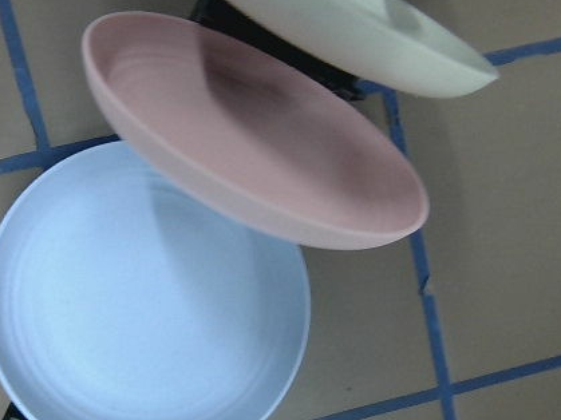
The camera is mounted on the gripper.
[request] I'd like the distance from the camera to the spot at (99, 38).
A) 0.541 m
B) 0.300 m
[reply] B)
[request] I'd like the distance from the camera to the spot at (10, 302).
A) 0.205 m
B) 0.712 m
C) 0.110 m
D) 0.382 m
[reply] D)
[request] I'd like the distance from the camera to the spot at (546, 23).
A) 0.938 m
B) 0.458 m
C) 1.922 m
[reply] B)
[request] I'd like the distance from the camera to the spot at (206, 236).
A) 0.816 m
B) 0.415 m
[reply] B)
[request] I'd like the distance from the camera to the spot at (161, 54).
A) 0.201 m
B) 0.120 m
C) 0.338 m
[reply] C)
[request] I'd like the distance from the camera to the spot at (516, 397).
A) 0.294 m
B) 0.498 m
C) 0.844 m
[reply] B)
